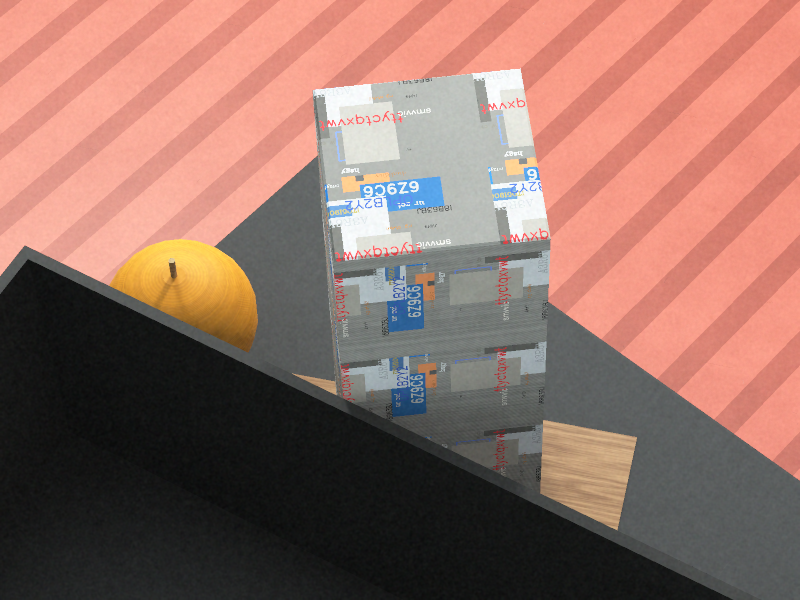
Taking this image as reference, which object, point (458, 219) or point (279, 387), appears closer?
point (458, 219)

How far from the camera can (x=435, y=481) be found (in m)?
0.92

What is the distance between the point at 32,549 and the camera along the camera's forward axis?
3.340ft

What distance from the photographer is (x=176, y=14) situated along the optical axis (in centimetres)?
216.5

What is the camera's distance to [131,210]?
80.95 inches

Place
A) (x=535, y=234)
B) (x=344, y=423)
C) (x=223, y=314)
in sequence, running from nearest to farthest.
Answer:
1. (x=535, y=234)
2. (x=344, y=423)
3. (x=223, y=314)

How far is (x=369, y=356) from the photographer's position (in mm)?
896

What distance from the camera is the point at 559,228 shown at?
80.22 inches

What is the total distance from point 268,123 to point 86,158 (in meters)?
0.14

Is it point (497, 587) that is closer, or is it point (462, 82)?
point (462, 82)

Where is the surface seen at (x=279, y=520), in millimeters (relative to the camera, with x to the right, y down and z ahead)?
(-45, 83, 1007)

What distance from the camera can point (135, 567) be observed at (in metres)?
1.01

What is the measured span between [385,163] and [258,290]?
227 mm

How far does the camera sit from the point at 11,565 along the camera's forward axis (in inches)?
39.94

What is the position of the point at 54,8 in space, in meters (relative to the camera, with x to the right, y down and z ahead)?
(-0.279, -0.235, 2.171)

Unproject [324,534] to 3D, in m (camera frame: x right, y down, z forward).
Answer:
(-0.028, 0.087, 0.995)

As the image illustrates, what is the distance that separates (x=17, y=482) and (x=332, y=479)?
13.9 cm

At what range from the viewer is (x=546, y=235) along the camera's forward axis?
852mm

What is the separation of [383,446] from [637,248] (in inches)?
44.42

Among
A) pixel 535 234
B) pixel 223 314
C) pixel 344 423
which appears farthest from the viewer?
pixel 223 314

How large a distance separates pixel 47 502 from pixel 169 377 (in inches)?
3.86

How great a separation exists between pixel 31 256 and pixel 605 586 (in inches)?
9.17

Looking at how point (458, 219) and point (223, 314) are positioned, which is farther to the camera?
point (223, 314)
